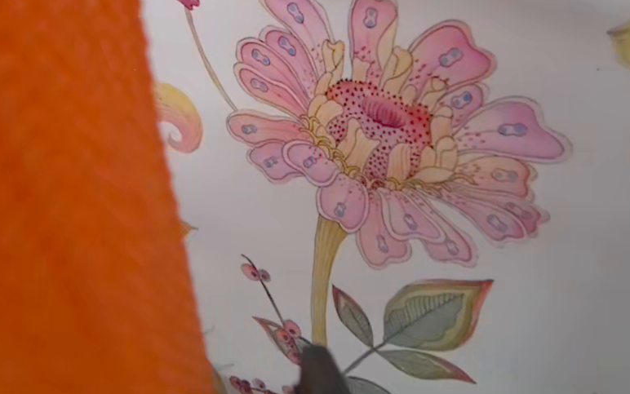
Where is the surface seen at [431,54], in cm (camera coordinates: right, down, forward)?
(4.6, -5.5, 22.5)

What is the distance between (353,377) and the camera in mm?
384

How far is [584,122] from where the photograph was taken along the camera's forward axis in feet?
0.73

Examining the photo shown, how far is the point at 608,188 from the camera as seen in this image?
0.779 feet

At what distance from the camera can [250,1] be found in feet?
0.77

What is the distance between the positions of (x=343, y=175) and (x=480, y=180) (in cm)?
6.3

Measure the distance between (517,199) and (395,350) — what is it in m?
0.13

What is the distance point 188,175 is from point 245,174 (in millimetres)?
41

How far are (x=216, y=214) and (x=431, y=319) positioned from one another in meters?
0.13

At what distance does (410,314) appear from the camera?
32.9cm

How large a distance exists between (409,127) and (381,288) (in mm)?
104

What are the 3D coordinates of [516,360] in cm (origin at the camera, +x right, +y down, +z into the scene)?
(10.0, 7.3, 32.1)

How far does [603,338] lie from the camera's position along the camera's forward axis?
0.29 metres

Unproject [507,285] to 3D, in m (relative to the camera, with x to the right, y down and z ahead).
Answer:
(0.089, 0.035, 0.290)

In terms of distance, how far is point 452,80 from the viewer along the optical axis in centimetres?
22.9

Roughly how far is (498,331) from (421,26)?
0.16 meters

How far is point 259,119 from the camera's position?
278 mm

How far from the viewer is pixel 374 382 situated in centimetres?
37.8
